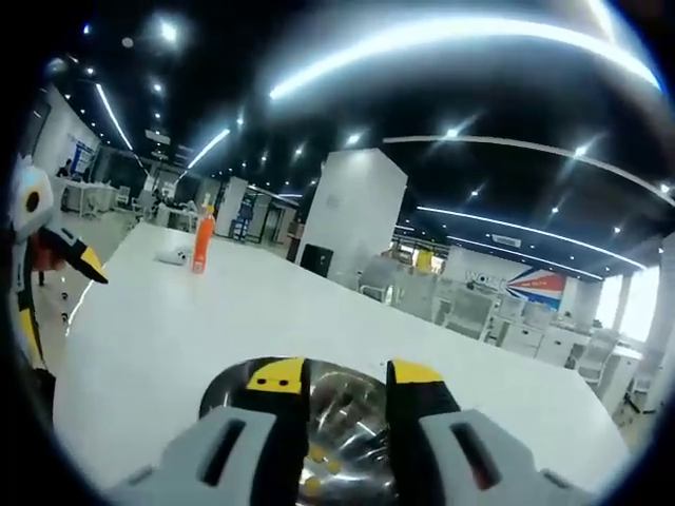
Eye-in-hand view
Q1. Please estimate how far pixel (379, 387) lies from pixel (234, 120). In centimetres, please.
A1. ~466.7 cm

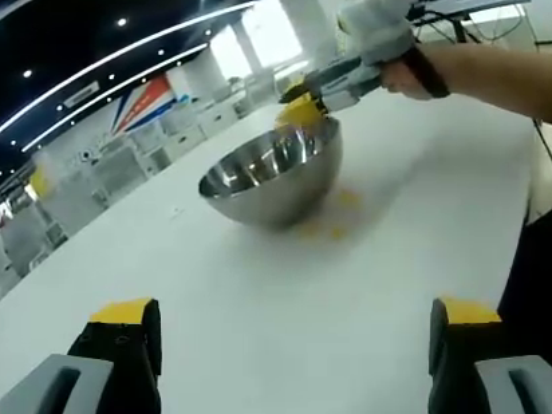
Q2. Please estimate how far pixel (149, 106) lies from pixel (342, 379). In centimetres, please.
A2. ~675.8 cm

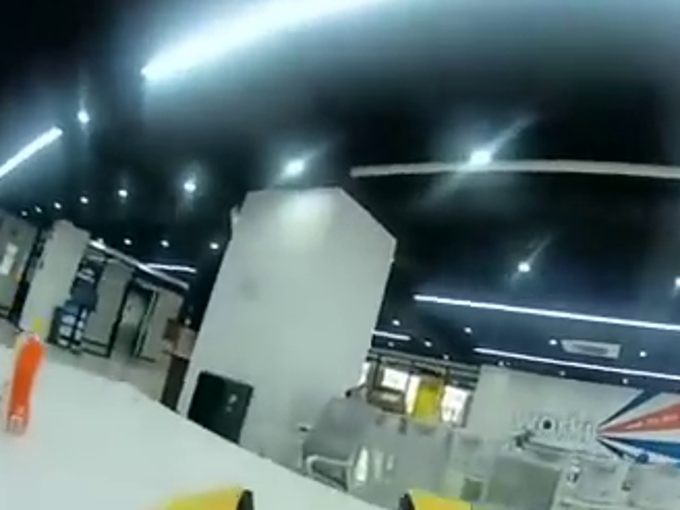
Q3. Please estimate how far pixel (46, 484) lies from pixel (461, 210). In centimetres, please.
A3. ~373.2 cm

